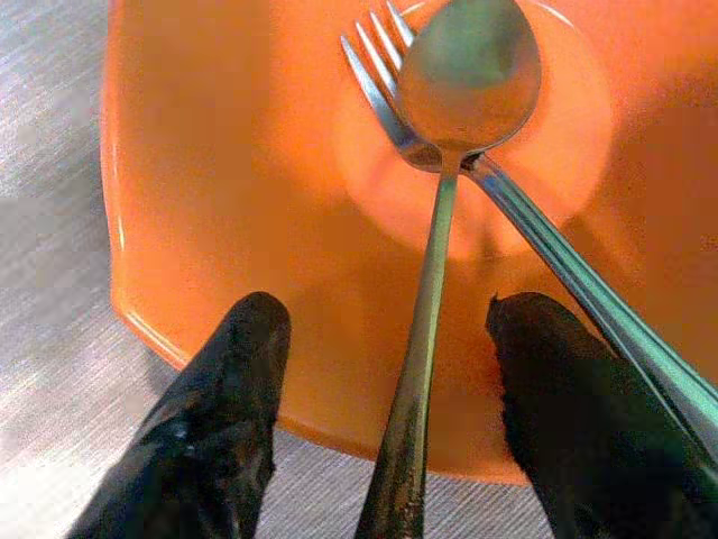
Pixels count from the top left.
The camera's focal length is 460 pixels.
What's the depth to the spoon seen at 432,338, in mm? Answer in JSON. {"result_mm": 90}
So how far away from us is the spot at 387,455 in this picture, in mm? Answer in JSON. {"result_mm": 73}
Can you tell how far the spot at 422,153 is from the camera, in mm? Answer in JSON. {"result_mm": 134}
depth of the spot at 550,326
[mm] Answer in JSON. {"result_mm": 80}
